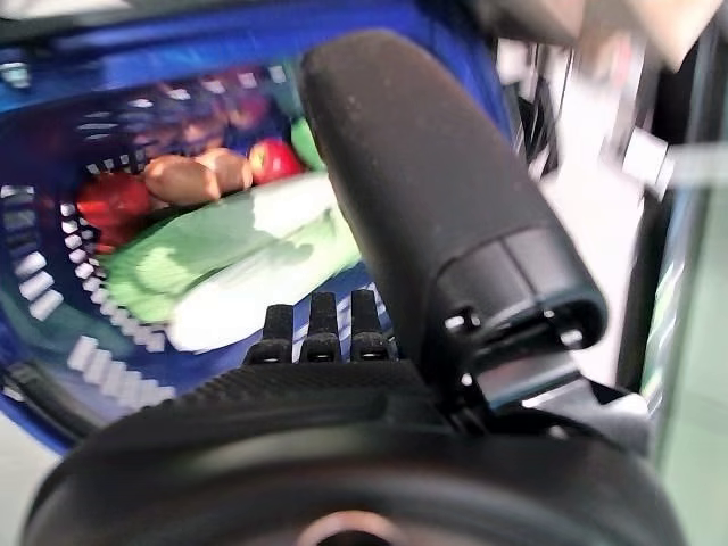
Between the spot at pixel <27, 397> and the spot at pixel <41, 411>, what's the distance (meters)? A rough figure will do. I'd say 0.01 meters.
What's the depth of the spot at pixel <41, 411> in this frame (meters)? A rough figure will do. Maybe 0.18 meters.
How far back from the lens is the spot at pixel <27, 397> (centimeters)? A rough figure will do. About 18 centimeters.
